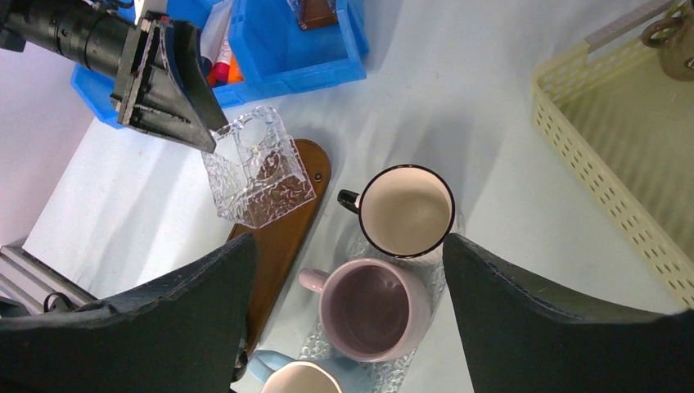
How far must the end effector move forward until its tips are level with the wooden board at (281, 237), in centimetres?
16 cm.
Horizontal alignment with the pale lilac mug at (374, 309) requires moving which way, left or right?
Right.
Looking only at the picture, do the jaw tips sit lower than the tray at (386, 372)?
No.
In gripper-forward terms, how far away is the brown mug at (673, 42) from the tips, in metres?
0.24 m.
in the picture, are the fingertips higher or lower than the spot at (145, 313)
Higher.
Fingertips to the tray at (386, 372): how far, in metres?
0.29 m.
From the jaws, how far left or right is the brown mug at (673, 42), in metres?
Right by 0.31 m.
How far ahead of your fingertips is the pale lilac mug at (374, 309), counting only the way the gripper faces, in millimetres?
70 mm.
